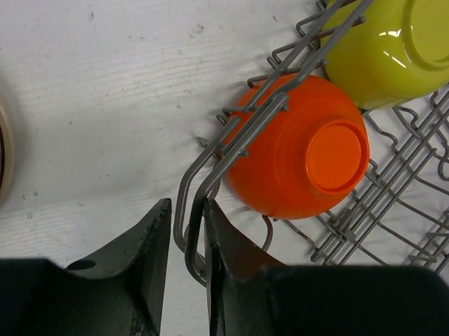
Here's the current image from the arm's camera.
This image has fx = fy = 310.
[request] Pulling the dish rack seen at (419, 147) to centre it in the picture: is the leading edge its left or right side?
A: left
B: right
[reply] A
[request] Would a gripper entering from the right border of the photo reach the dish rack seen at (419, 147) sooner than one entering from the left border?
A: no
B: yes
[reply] B
